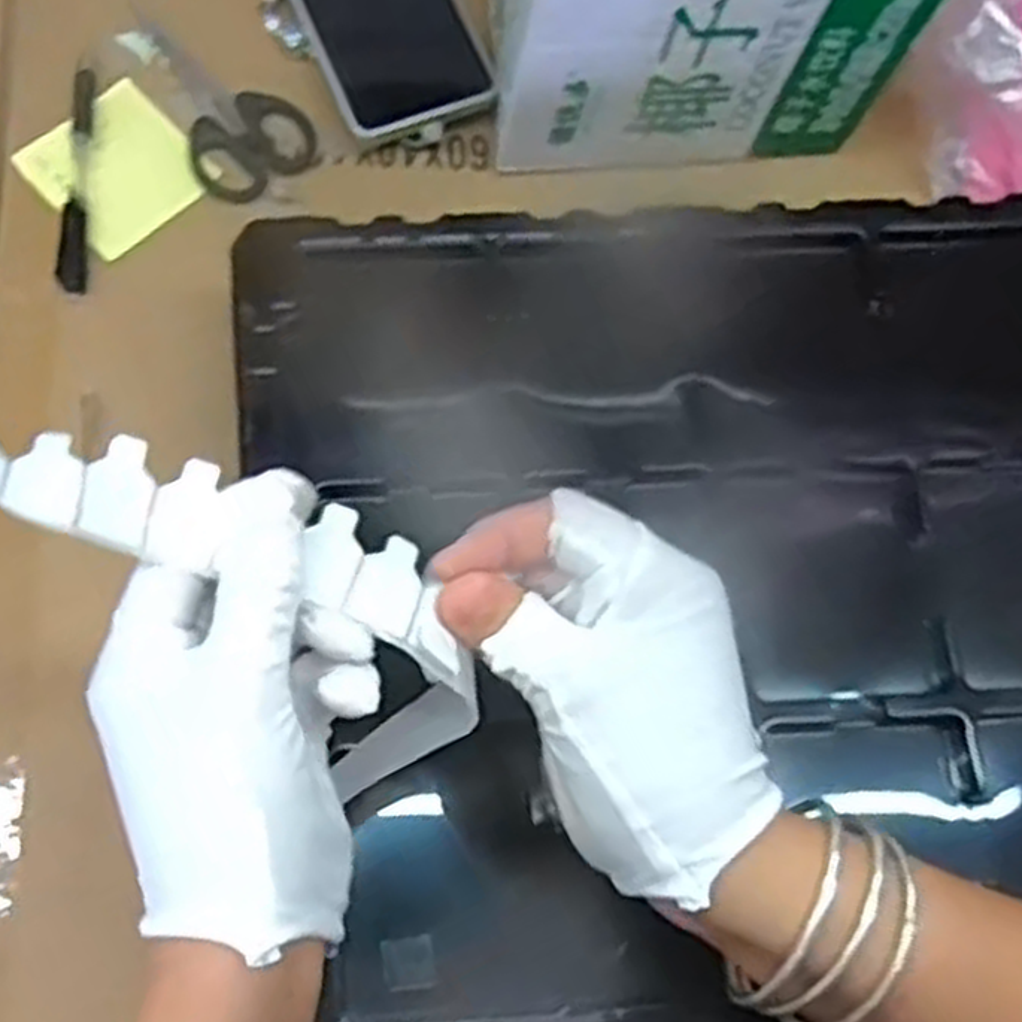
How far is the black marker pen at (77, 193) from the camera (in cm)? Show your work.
Edge pixels: (83, 65), (70, 295)
Physical size across the view ≈ 11.4 cm
Size in pixels = √((83 - 70)² + (295 - 65)²) = 230 px
Focal length ≈ 1140 px
Depth = focal length · physical size / size in pixels = 1140 · 11.4 / 230 = 56.5 cm
